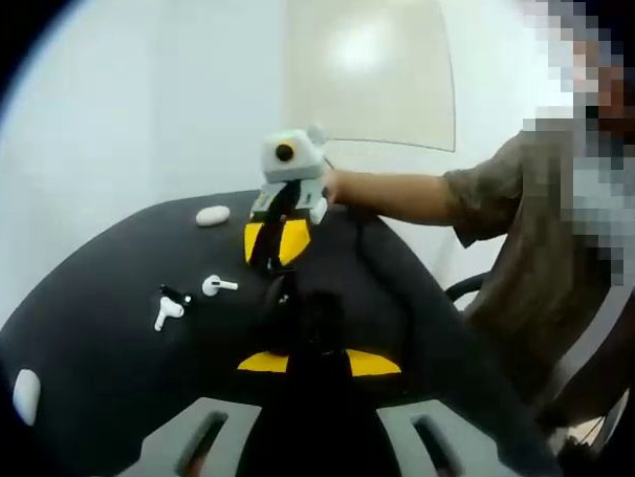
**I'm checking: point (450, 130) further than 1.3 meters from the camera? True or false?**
false

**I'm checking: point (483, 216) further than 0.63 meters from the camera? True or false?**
false

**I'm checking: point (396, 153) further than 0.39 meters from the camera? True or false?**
true

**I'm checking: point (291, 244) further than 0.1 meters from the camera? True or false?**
true

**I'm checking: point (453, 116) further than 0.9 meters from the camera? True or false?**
false

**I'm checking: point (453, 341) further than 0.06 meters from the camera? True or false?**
true

